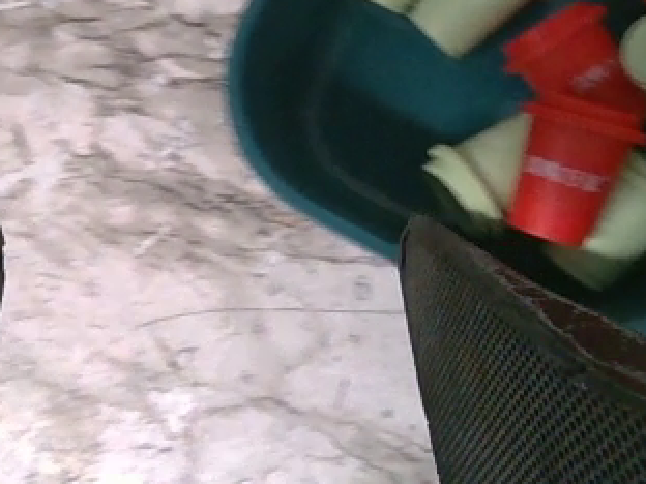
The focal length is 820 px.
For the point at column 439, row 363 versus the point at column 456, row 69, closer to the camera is the point at column 439, row 363.
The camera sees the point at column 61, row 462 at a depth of 336 millimeters.
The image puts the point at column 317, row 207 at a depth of 253 millimeters.
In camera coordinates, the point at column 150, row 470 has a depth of 329 millimeters.
